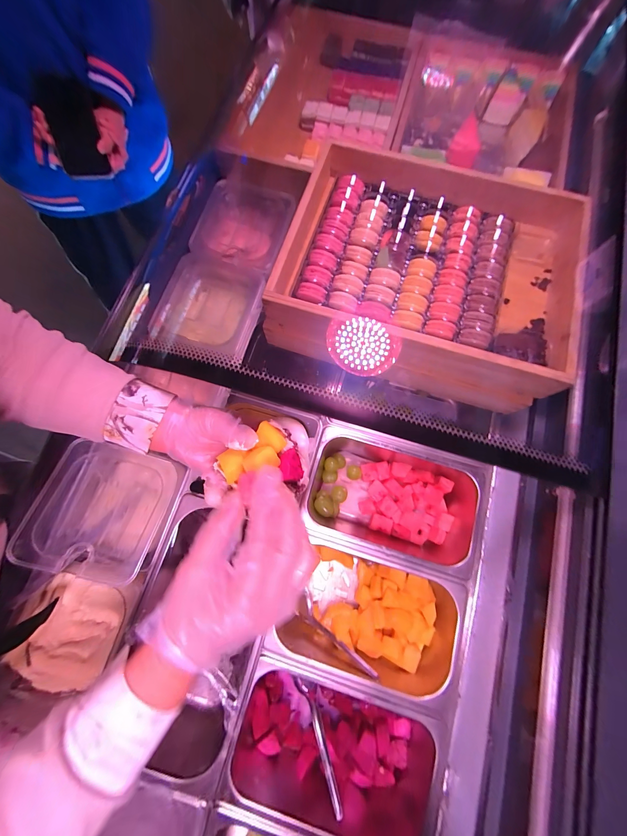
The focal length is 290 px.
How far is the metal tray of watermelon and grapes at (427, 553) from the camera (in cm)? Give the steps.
Edge pixels: (313, 477), (475, 525)
Real size ≈ 27.8 cm
Size in pixels = √((475 − 313)² + (525 − 477)²) = 169 px
Depth = focal length × real size ÷ size in pixels = 290 × 27.8 ÷ 169 = 47.7 cm
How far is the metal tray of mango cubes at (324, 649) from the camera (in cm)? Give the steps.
Edge pixels: (277, 628), (442, 687)
Real size ≈ 26.8 cm
Size in pixels = √((442 − 277)² + (687 − 628)²) = 175 px
Depth = focal length × real size ÷ size in pixels = 290 × 26.8 ÷ 175 = 44.4 cm
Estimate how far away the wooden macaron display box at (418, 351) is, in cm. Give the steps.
Edge pixels: (274, 262), (580, 333)
Real size ≈ 47.8 cm
Size in pixels = √((580 − 274)² + (333 − 262)²) = 314 px
Depth = focal length × real size ÷ size in pixels = 290 × 47.8 ÷ 314 = 44.1 cm
